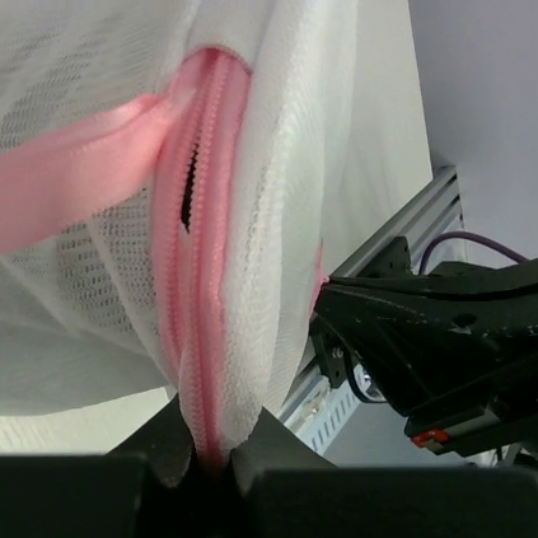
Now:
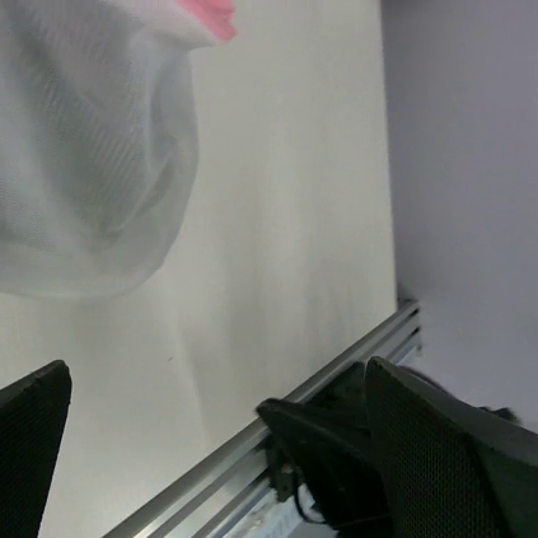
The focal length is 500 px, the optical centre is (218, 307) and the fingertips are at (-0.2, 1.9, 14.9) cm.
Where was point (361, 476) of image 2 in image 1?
[430, 347]
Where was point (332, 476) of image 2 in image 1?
[397, 354]
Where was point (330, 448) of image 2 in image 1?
[389, 322]
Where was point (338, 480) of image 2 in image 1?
[404, 356]
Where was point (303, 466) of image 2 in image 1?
[360, 349]
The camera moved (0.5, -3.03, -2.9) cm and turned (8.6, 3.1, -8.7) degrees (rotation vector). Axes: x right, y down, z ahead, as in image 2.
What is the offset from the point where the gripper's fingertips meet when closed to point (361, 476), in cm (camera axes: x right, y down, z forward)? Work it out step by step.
Match in image 1: (430, 347)
Lens distortion: small
Corrected for the turn = (430, 347) rotated by (-8.6, -3.1, 8.7) degrees = (390, 452)
Shift in x = 390 - 361 = 29 px
Pixels from centre = 390 - 218 = 172 px
Depth = (focal length * move right - pixels from centre * move ahead) / shift = (500 * 0.5 - 172 * (-2.9)) / 29 = (250 - (-498.8)) / 29 = 748.8 / 29 = 25.8 cm
Right of the camera = (x - centre x) * depth / focal length = (361 - 218) * 25.8 / 500 = 7.4 cm
Down from the camera = (y - centre y) * depth / focal length = (476 - 307) * 25.8 / 500 = 8.7 cm
Offset = (right, down, depth) - fingertips = (7.4, 8.7, 25.8) - (-0.2, 1.9, 14.9) = (7.6, 6.8, 10.9) cm
Between the fingers? no
